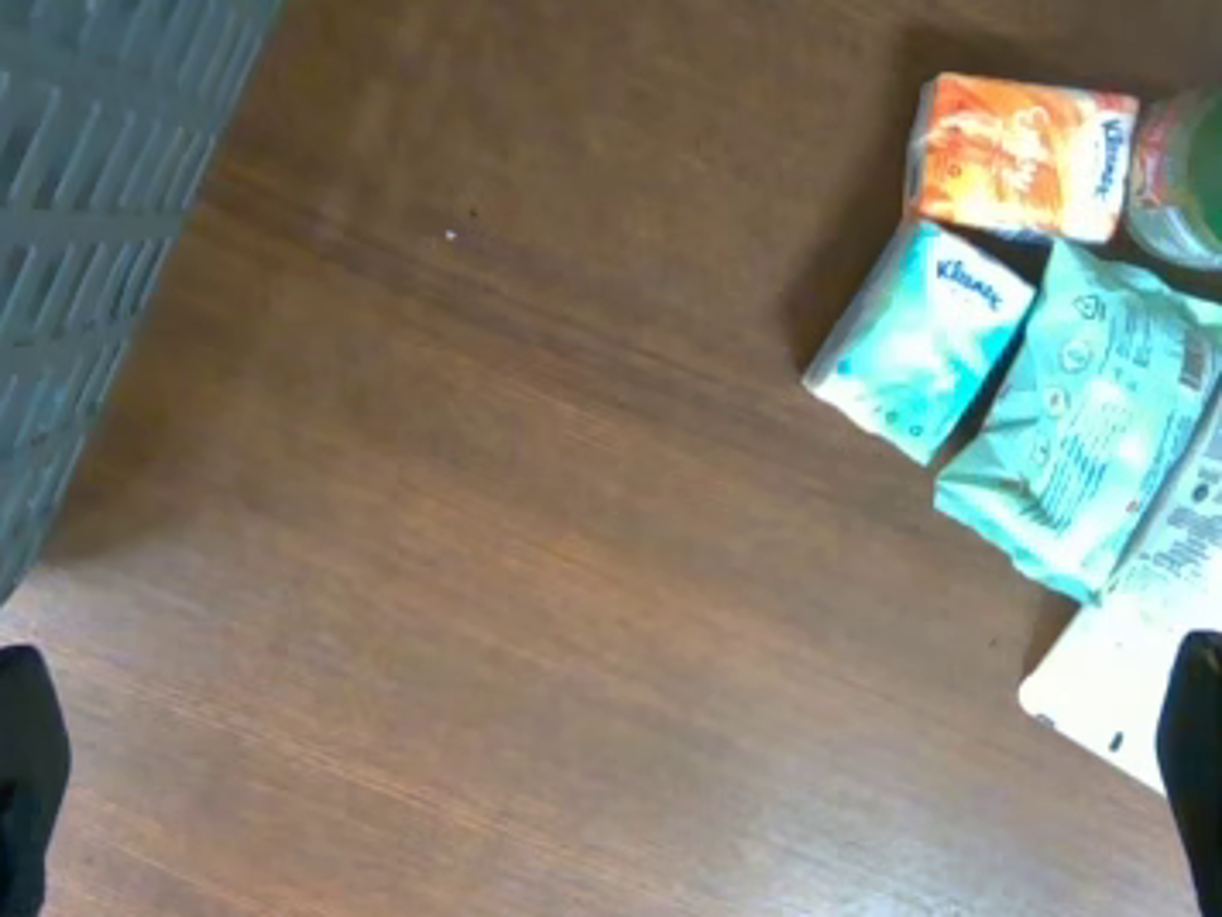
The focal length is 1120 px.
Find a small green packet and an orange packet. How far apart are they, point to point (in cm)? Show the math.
Small green packet: at (1124, 352), depth: about 38.4 cm
Orange packet: at (1017, 149), depth: about 39.7 cm
Gap across the image: about 7.9 cm
Depth gap = 39.7 - 38.4 = 1.3 cm
Distance = sqrt(gap across the image^2 + depth gap^2) = sqrt(7.9^2 + 1.3^2) = 8.0 cm
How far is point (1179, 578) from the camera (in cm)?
39.0
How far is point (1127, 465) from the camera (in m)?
0.38
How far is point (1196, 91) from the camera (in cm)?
39.4
